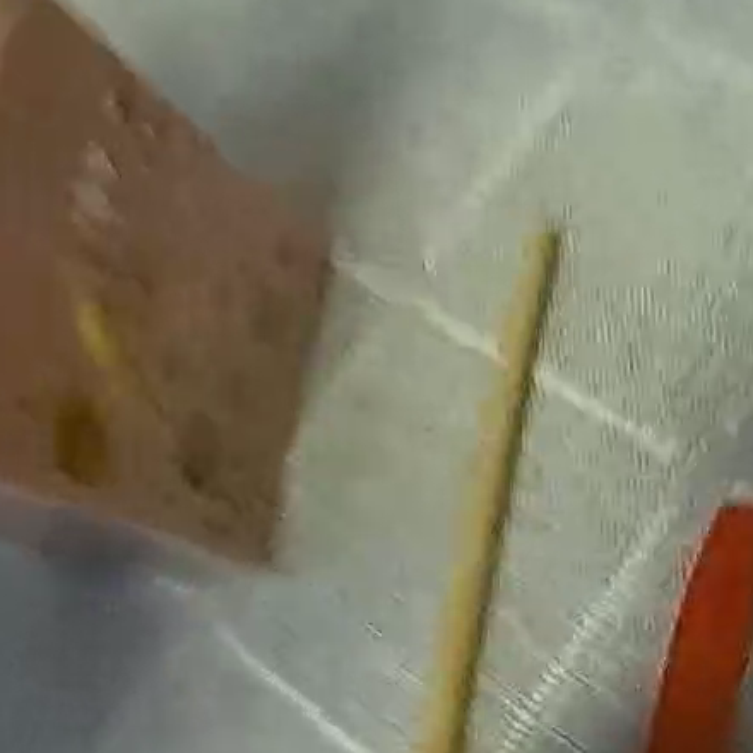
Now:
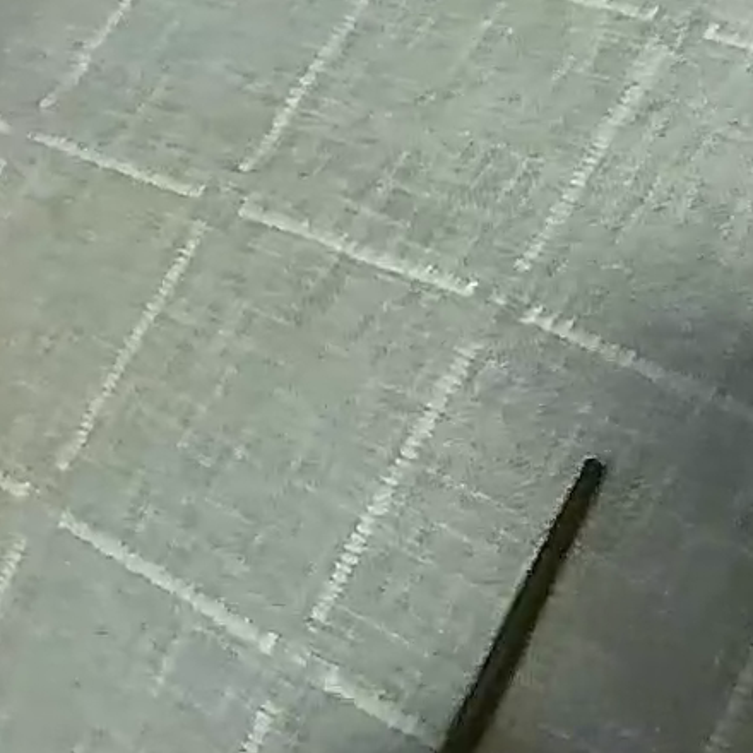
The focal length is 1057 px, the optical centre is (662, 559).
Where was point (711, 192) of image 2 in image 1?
out of view
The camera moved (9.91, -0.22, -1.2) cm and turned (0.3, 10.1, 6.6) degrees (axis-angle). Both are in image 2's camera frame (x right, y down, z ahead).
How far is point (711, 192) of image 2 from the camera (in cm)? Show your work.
Same point in image 1: out of view, so can't triangulate
Depth ≈ 18.8 cm
